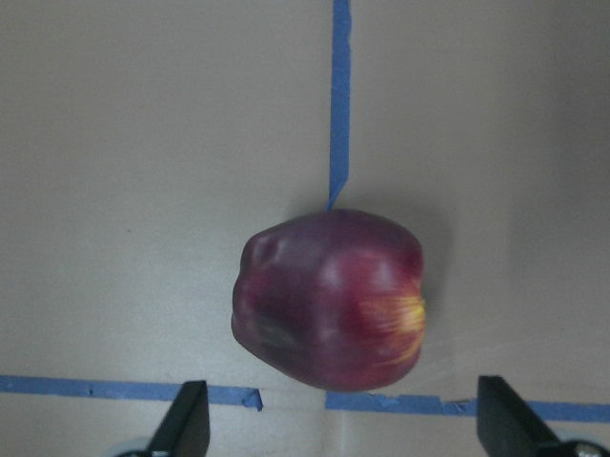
> What is the projected distance from the fingertips to the maroon apple seen at (329, 304) along the approach direction? Roughly is fine.
2 centimeters.
> Need to align with the maroon apple seen at (329, 304): what's my horizontal and vertical correction? Roughly is fine.
Left 0 centimeters and up 3 centimeters.
